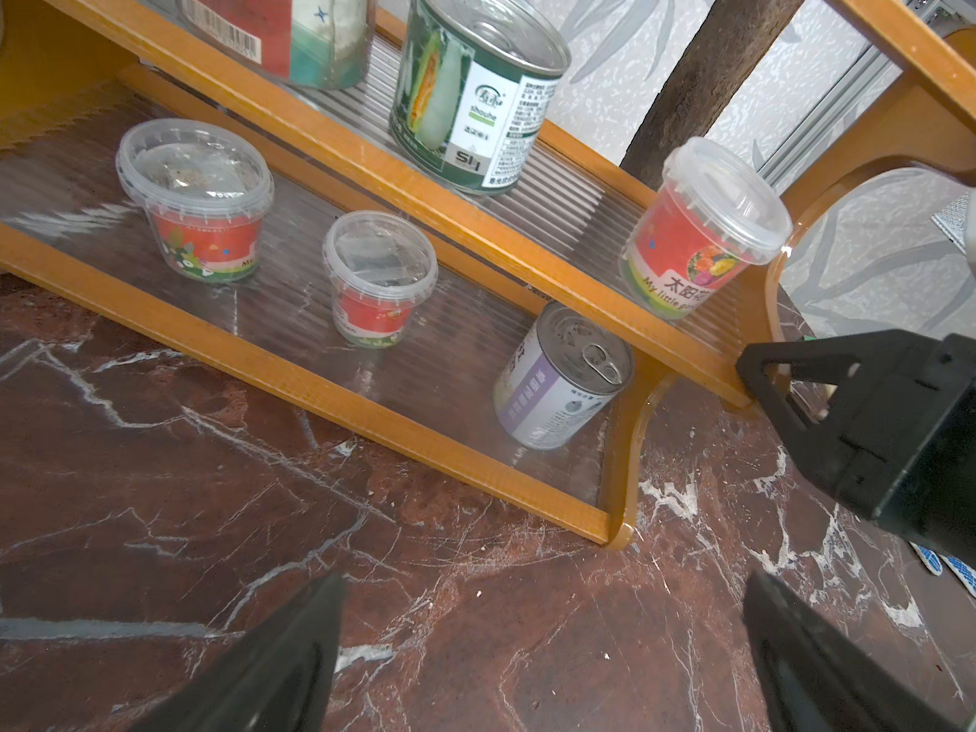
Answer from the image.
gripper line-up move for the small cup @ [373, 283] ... Left 10.8 cm, up 1.1 cm.
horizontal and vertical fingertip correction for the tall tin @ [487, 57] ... Left 2.1 cm, up 11.7 cm.
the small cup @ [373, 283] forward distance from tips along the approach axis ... 19.9 cm.
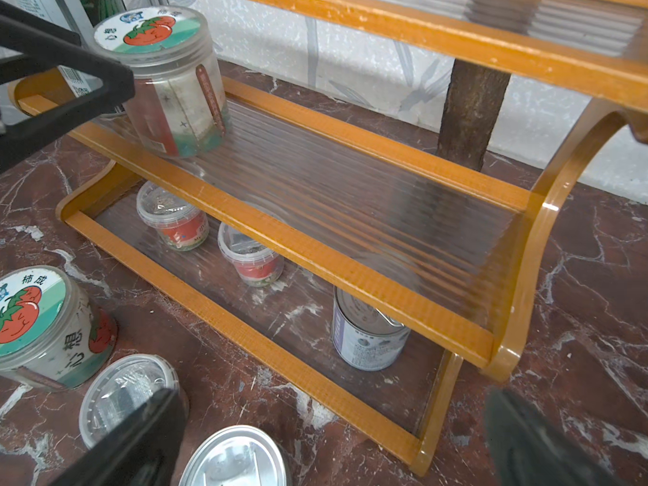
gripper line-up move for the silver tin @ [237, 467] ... Left 7.1 cm, down 16.6 cm.
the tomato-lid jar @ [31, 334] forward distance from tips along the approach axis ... 12.8 cm.
